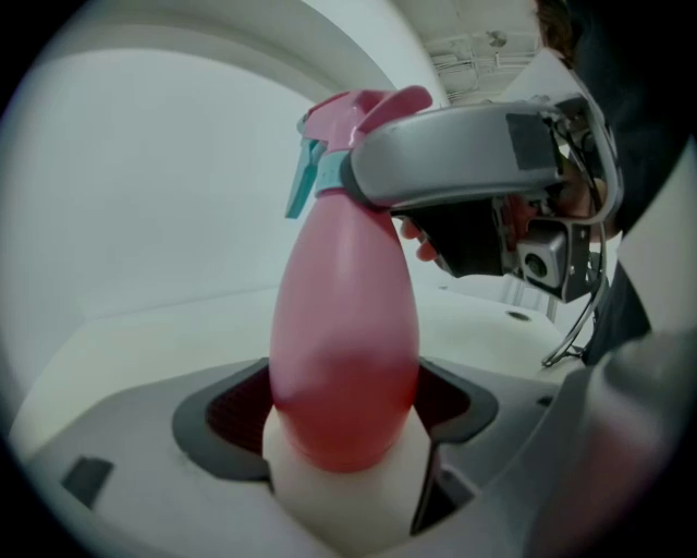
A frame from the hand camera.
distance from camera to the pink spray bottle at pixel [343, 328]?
6.7 centimeters or so.
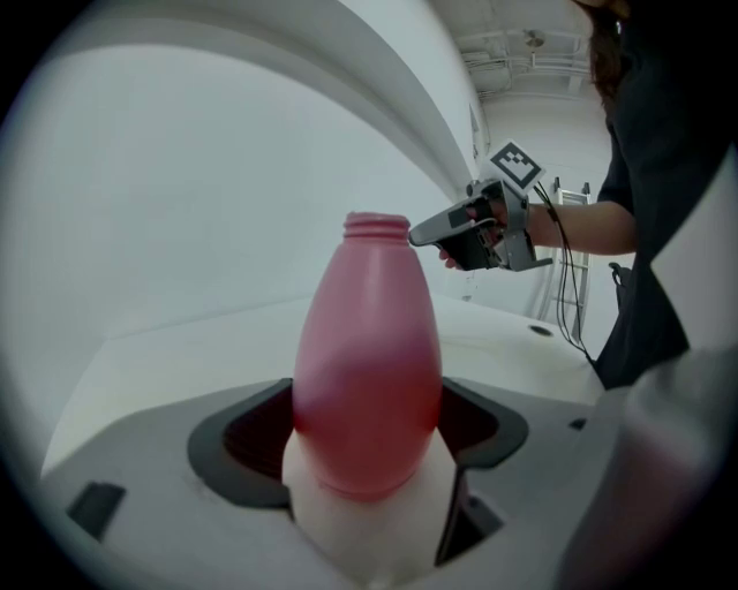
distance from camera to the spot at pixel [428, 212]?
88.4 centimeters or so.
